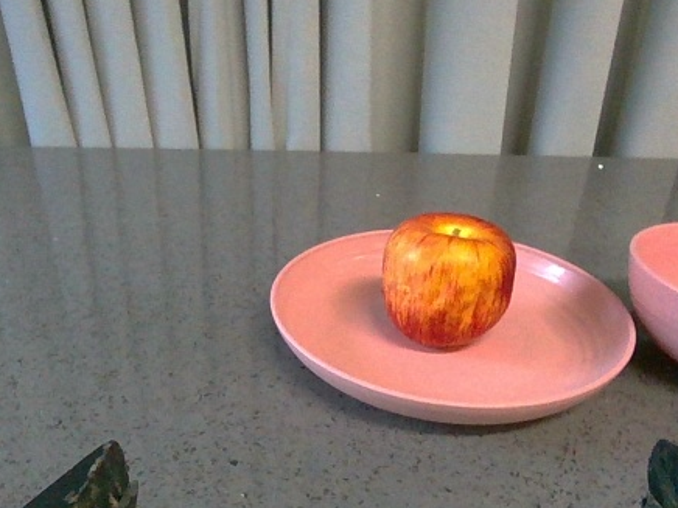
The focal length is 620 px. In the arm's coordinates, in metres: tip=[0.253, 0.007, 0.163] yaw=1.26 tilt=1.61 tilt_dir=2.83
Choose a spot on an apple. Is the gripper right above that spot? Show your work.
Apple: pixel (448, 272)
Where the gripper would land: below the image
Error right in the image ≈ 0.056 m
Error up in the image ≈ 0.195 m
Image right, in the arm's axes = (cos(yaw), sin(yaw)) = (cos(1.26), sin(1.26)) = (0.306, 0.952)
Image up, in the arm's axes = (-sin(yaw), cos(yaw)) = (-0.952, 0.306)
Move = error right * image right + error up * image up = 0.056 * (0.306, 0.952) + 0.195 * (-0.952, 0.306) = (-0.169, 0.113) m
Goal = tip + move = (0.253, 0.007) + (-0.169, 0.113) = (0.084, 0.120) m
Distance to move = sqrt((-0.169)^2 + 0.113^2) = 0.203 m
Lined up (within 0.02 m)? 0.203 >= 0.02, so no
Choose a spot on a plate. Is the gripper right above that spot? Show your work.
Plate: pixel (562, 342)
Where the gripper would land: below the image
Error right in the image ≈ 0.129 m
Error up in the image ≈ 0.217 m
Image right, in the arm's axes = (cos(yaw), sin(yaw)) = (cos(1.26), sin(1.26)) = (0.306, 0.952)
Image up, in the arm's axes = (-sin(yaw), cos(yaw)) = (-0.952, 0.306)
Move = error right * image right + error up * image up = 0.129 * (0.306, 0.952) + 0.217 * (-0.952, 0.306) = (-0.167, 0.189) m
Goal = tip + move = (0.253, 0.007) + (-0.167, 0.189) = (0.086, 0.196) m
Distance to move = sqrt((-0.167)^2 + 0.189^2) = 0.252 m
Lined up (within 0.02 m)? 0.252 >= 0.02, so no
